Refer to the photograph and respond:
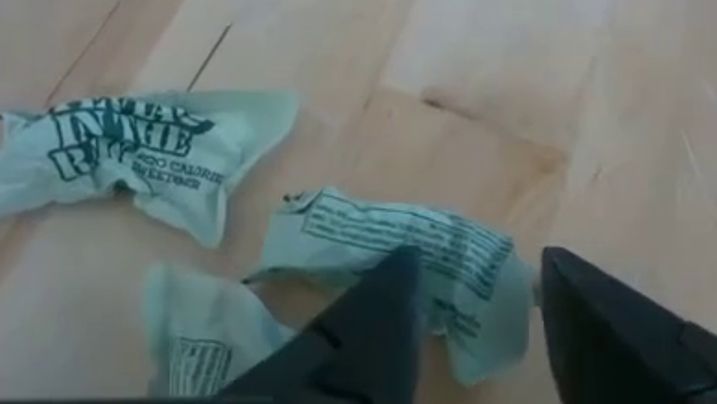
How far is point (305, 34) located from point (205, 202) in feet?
0.140

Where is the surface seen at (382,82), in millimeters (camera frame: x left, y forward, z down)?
(-5, 125, -25)

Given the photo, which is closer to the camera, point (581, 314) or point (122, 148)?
point (581, 314)

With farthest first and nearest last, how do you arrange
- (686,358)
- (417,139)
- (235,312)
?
(417,139) → (235,312) → (686,358)

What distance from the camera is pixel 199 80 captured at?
12.5 cm

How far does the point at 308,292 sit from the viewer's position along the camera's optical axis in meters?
0.108

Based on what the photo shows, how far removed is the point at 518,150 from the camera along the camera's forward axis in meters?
0.120

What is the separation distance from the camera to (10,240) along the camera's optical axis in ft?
0.374

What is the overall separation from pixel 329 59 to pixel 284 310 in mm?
53

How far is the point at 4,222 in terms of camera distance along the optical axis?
115mm

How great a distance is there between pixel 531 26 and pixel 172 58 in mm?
77

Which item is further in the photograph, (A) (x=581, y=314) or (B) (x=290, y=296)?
(B) (x=290, y=296)

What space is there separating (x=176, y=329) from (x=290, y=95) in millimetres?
49

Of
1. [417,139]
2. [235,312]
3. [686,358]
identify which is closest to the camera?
[686,358]

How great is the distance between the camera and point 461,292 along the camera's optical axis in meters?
0.096

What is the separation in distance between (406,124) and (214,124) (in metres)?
0.037

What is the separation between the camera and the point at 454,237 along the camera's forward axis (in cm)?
10.2

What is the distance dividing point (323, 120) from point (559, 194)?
4.9cm

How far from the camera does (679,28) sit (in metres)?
0.130

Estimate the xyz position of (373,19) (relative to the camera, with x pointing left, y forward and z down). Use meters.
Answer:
(-0.003, 0.130, -0.040)

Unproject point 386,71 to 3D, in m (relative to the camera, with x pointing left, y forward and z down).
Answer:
(-0.006, 0.126, -0.028)

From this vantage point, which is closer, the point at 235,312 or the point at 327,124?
the point at 235,312

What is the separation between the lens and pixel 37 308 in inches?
4.34
